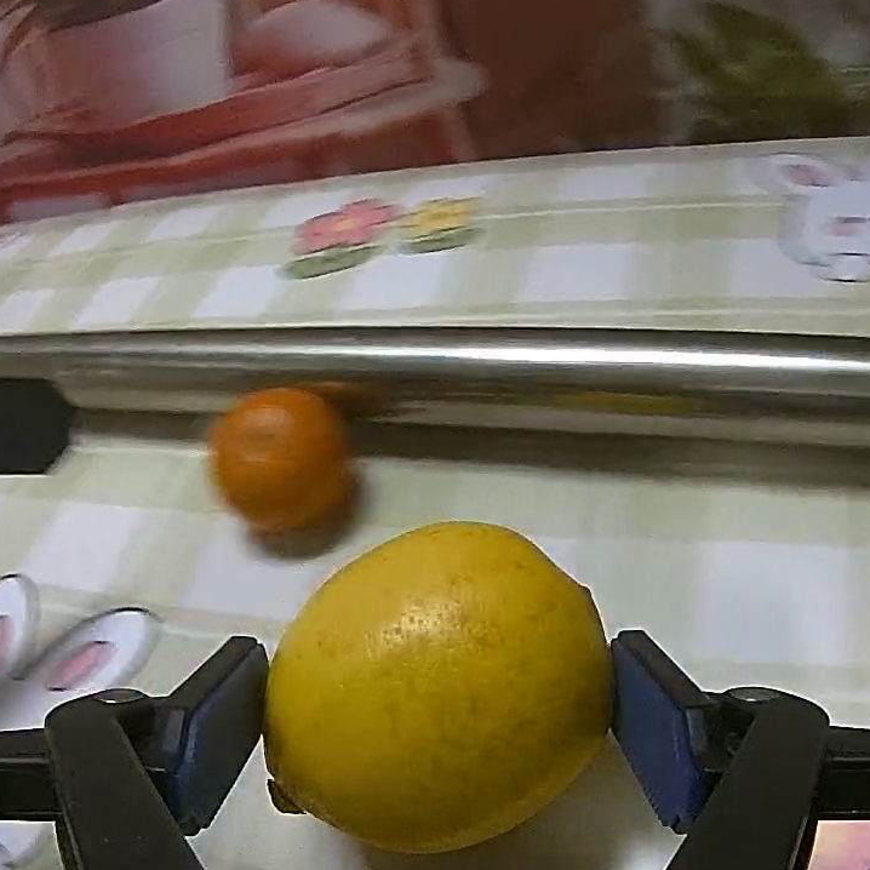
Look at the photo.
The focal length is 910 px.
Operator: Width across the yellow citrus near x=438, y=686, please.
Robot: The yellow citrus near x=438, y=686 has a width of 48 mm.
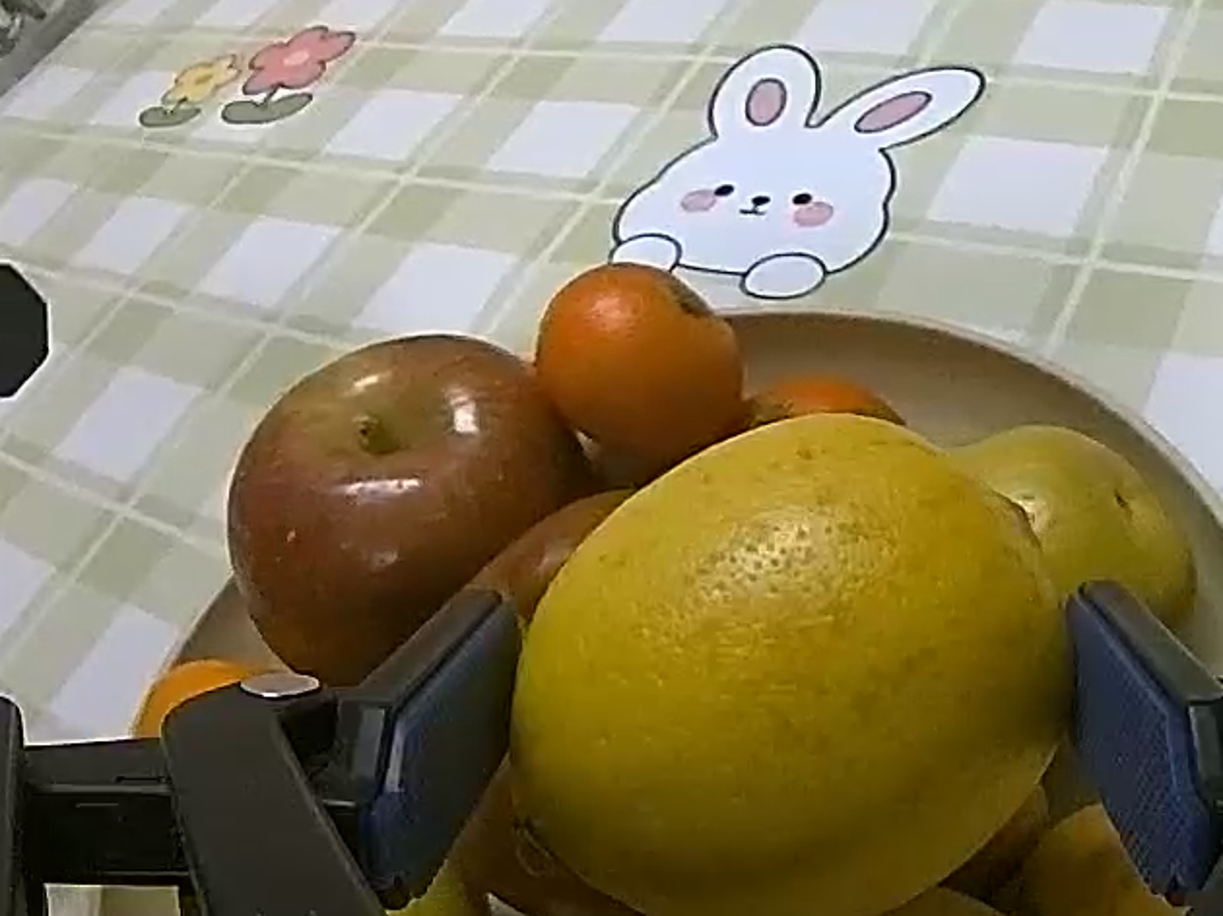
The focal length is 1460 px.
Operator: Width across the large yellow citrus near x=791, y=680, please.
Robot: The large yellow citrus near x=791, y=680 has a width of 54 mm.
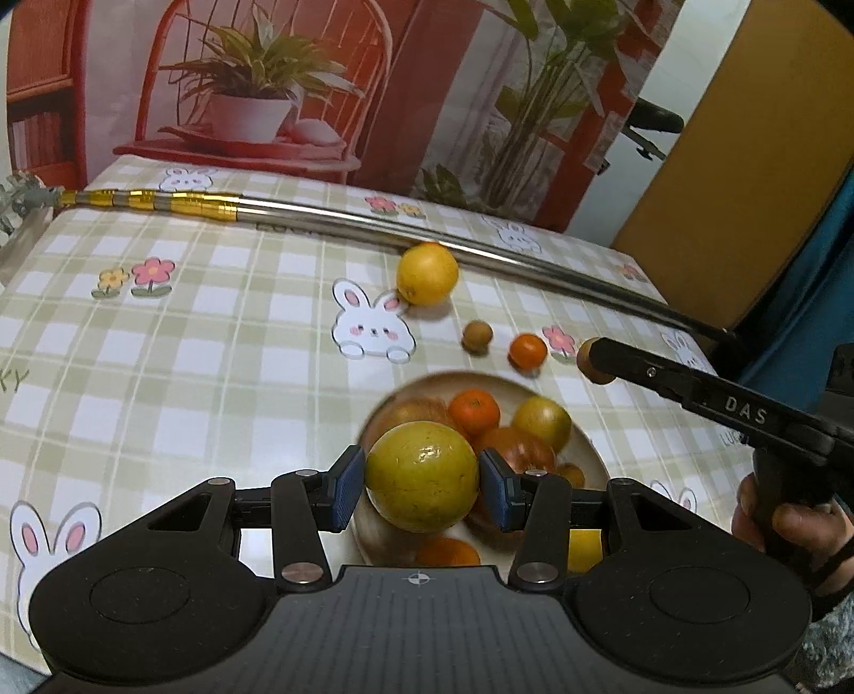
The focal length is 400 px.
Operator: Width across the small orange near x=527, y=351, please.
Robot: The small orange near x=527, y=351 has a width of 34 mm.
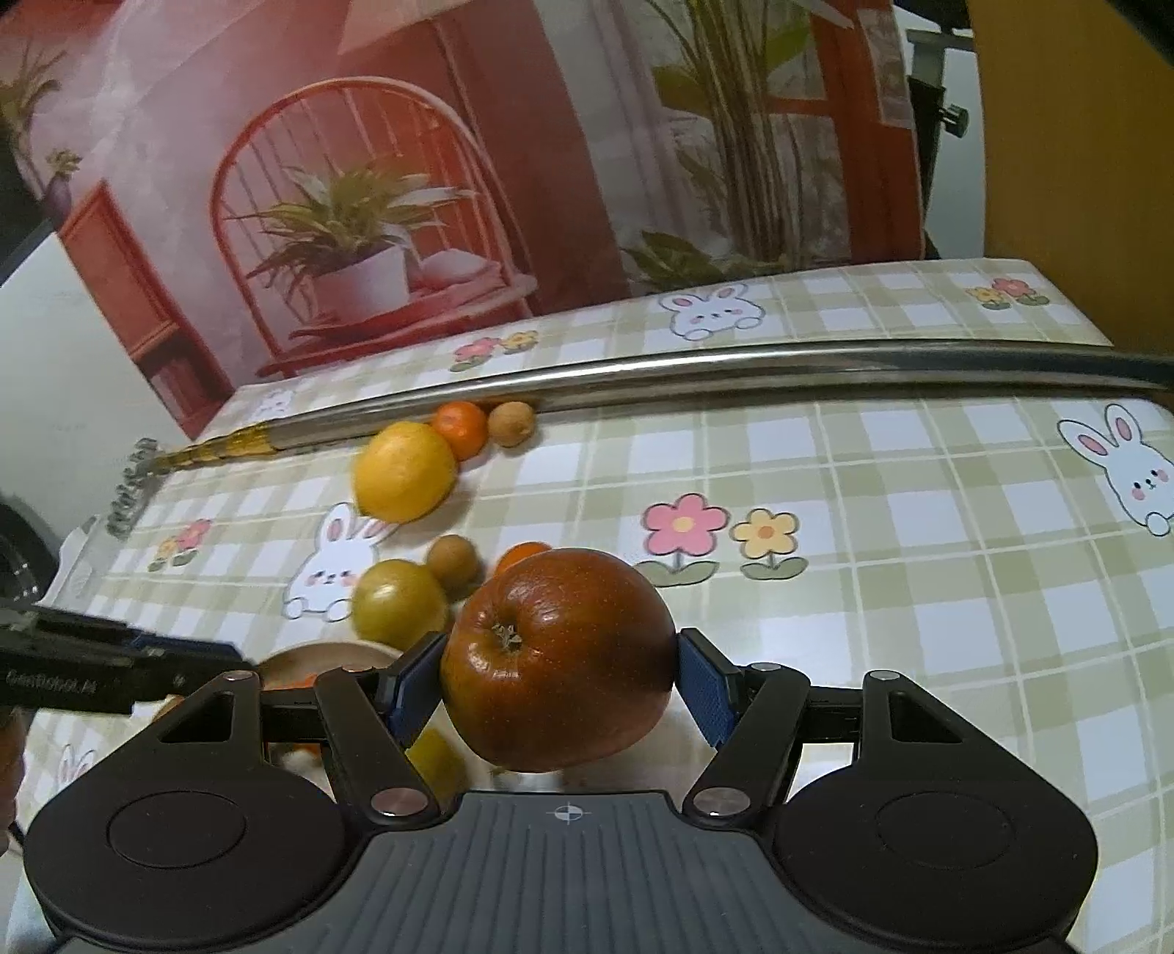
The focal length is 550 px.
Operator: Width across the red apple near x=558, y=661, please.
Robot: The red apple near x=558, y=661 has a width of 58 mm.
